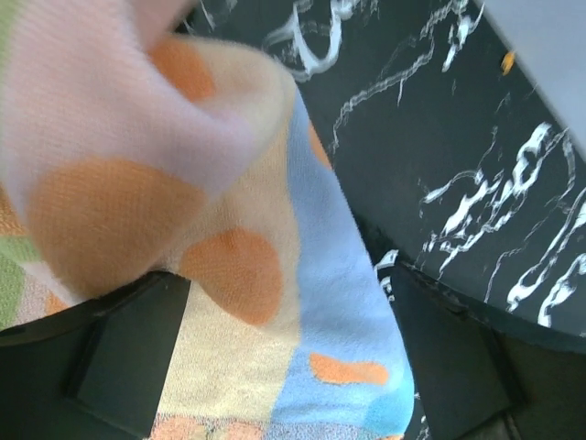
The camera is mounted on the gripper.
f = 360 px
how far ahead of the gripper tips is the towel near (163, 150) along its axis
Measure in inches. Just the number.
0.3

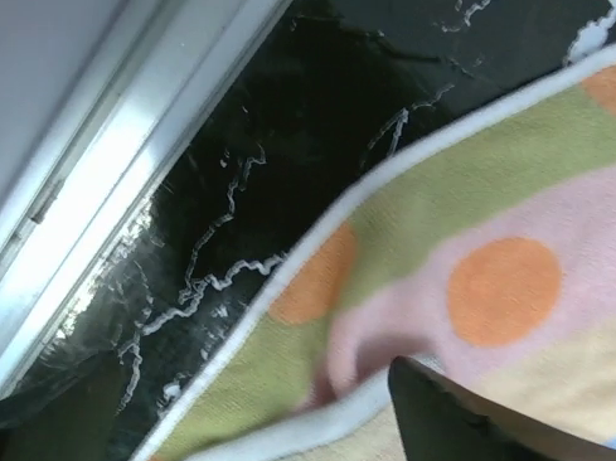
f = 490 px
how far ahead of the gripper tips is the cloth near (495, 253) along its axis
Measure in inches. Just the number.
2.0

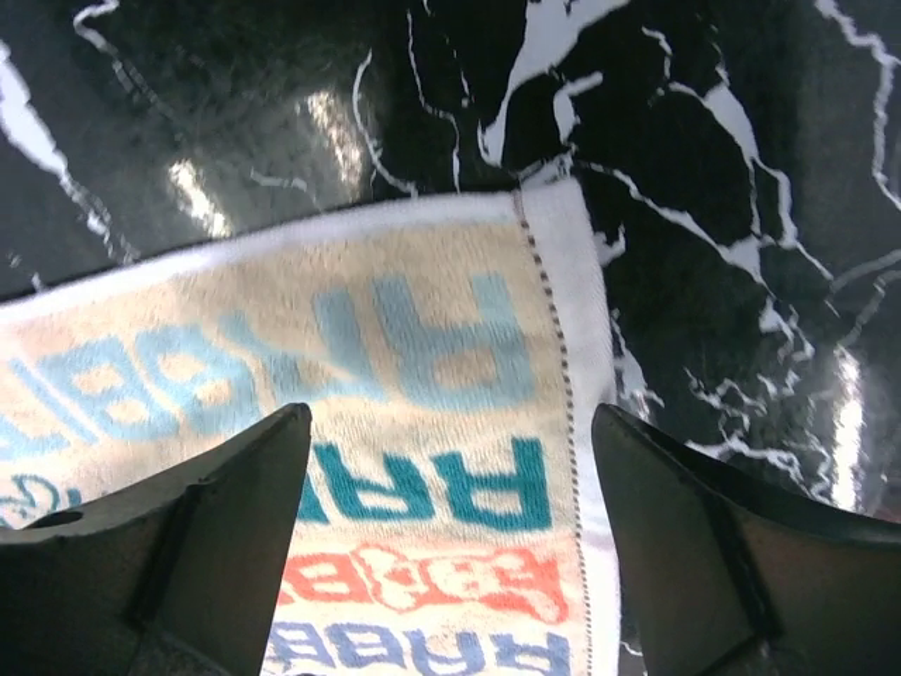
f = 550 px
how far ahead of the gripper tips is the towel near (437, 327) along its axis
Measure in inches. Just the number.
0.6

